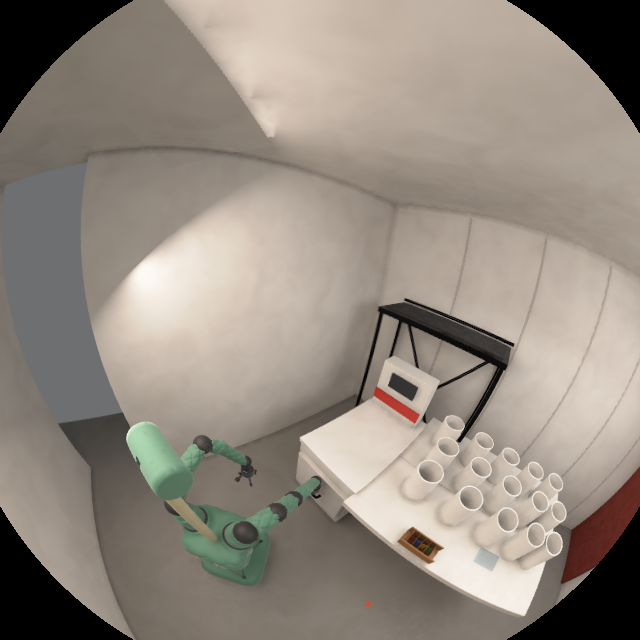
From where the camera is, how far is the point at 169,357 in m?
1.290

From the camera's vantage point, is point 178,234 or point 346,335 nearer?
point 178,234

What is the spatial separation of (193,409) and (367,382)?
2.192 metres

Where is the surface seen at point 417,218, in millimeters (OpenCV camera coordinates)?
(1024, -1066, 2024)

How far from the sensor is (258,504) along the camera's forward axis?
1.434 metres

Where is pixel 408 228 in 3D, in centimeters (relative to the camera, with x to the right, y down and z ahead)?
(95.1, -98.3, 213.2)

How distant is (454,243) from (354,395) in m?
2.390

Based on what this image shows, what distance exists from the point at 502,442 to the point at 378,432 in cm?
145.5

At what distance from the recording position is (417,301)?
2.209 metres

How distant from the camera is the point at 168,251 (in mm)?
1073

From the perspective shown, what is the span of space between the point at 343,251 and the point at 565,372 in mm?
2376

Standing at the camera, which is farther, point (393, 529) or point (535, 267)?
point (535, 267)

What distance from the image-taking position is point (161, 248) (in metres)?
1.037

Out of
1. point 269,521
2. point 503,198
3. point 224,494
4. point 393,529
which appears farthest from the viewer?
point 224,494

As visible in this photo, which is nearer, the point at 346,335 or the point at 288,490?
the point at 288,490

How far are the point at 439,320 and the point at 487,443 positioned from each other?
3.849 feet

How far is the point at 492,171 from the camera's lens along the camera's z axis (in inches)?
26.50

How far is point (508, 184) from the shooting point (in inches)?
28.07

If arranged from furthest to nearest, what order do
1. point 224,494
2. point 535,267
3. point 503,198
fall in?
point 224,494
point 535,267
point 503,198

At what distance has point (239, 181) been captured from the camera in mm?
1176

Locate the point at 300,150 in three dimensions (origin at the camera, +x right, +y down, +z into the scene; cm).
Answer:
(-11.3, -98.5, 103.3)

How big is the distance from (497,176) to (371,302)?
1.938m

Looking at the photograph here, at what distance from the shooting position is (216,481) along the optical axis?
1.549 metres
